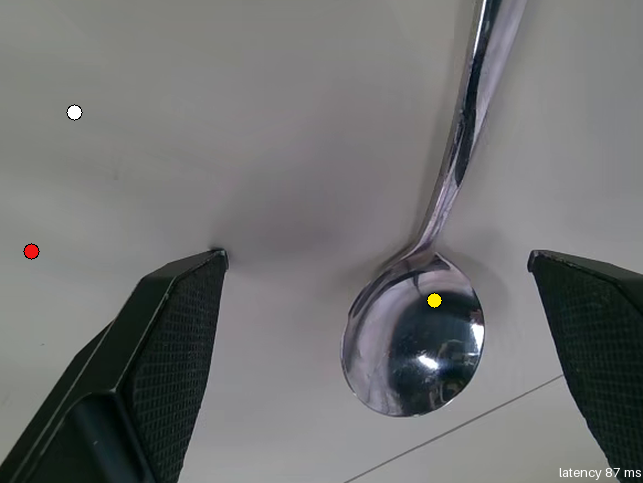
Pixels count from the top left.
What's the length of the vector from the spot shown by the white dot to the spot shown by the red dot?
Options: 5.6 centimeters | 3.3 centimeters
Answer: 3.3 centimeters
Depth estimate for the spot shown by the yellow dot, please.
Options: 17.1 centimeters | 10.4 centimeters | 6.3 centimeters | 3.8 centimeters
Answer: 10.4 centimeters
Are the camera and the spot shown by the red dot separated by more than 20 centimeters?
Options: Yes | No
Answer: No
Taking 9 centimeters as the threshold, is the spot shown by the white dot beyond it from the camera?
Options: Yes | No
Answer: No
